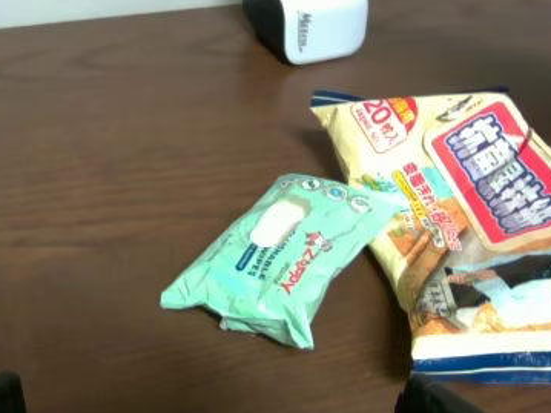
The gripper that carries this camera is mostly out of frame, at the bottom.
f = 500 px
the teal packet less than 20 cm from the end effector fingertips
Yes.
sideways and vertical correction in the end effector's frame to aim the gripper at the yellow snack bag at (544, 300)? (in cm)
Right 14.2 cm; down 4.7 cm.
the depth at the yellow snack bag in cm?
About 20.7 cm.
